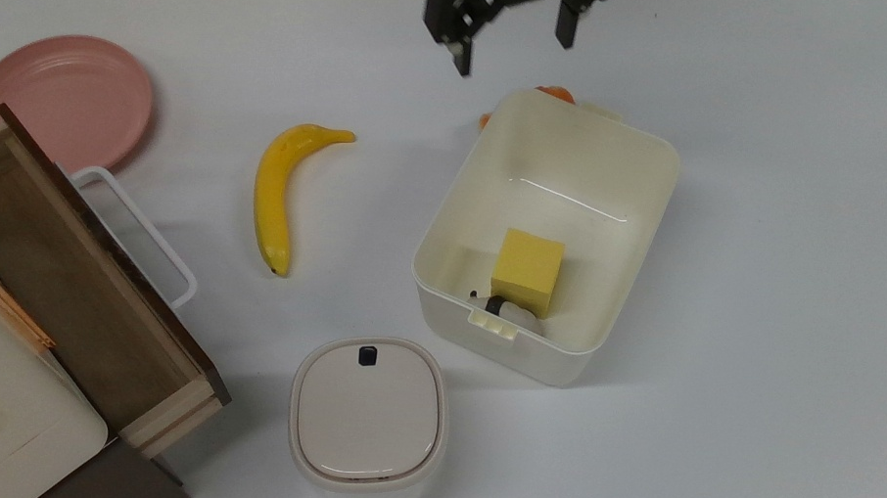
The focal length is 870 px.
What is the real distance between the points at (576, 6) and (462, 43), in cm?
9.7
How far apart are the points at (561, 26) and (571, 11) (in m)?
0.03
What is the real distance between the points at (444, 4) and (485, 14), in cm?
3.4
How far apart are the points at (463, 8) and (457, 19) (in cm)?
0.9
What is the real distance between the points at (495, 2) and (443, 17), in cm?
4.0
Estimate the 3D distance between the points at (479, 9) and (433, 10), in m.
0.04
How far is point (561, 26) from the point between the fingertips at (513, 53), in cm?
4.5
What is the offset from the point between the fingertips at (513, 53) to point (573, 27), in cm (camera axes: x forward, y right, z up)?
-1.3, 4.8, 1.7
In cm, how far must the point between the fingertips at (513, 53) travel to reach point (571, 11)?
5.7
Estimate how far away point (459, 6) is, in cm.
66.4
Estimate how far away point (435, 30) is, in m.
0.66
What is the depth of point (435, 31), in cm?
65.5
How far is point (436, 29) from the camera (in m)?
0.65
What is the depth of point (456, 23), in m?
0.66
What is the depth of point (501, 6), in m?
0.65
